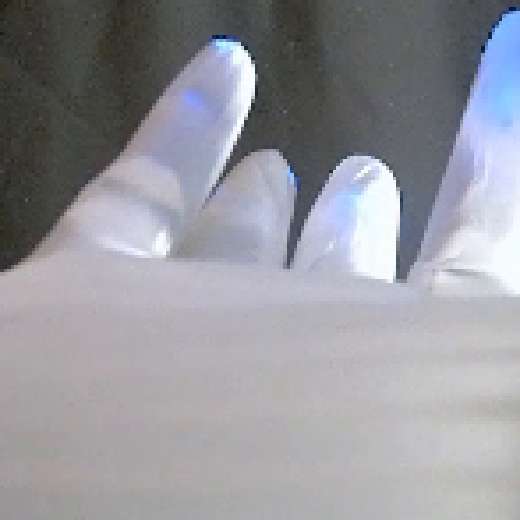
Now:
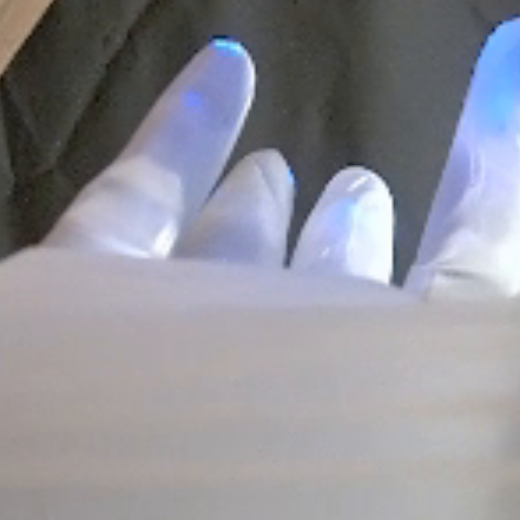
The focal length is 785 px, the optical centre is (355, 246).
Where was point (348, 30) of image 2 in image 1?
out of view
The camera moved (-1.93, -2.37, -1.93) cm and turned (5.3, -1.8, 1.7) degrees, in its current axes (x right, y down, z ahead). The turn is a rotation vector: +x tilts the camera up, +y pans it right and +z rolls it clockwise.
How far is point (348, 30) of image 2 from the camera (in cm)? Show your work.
Same point in image 1: out of view, so can't triangulate
Depth ≈ 58.3 cm
